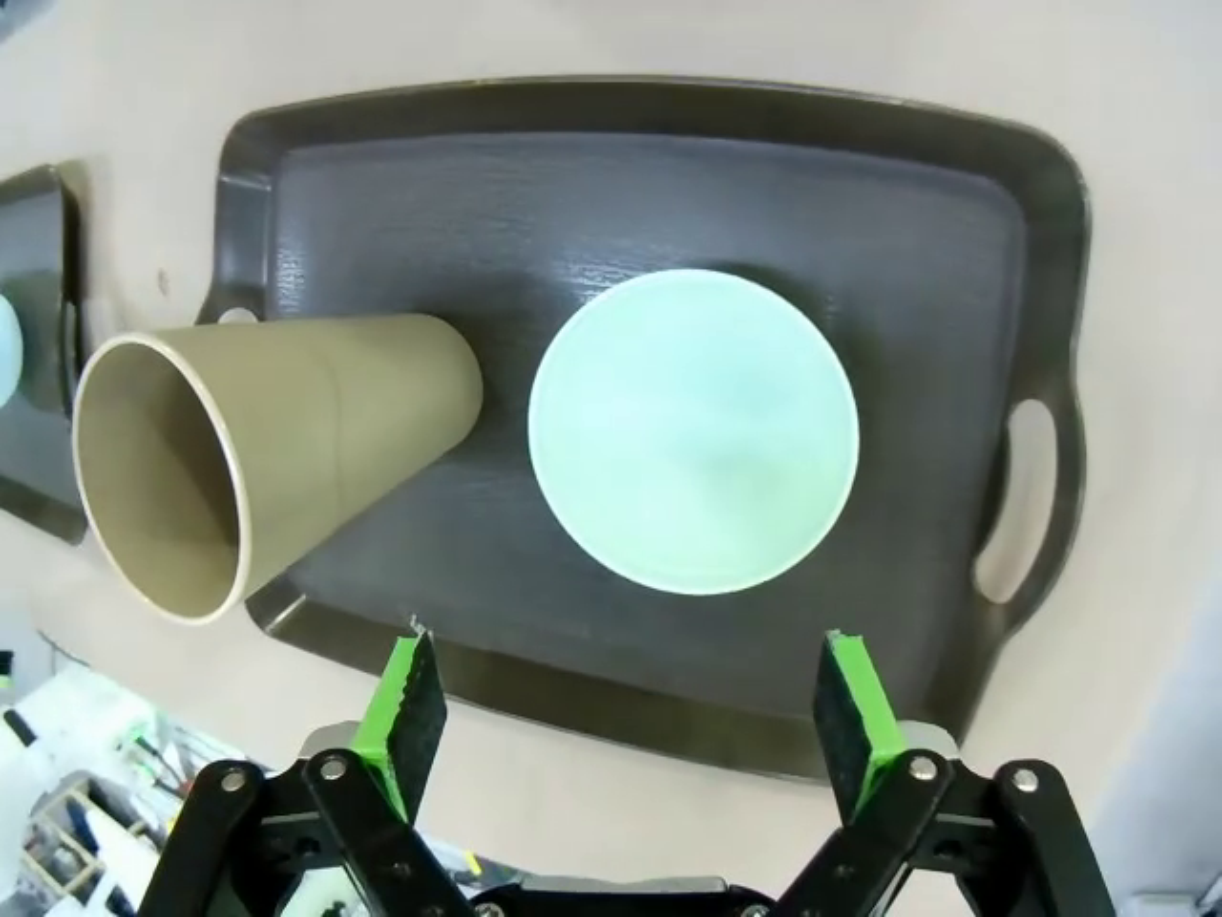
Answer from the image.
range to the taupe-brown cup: 15.7cm
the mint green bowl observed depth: 27.7cm
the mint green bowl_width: 11.4cm
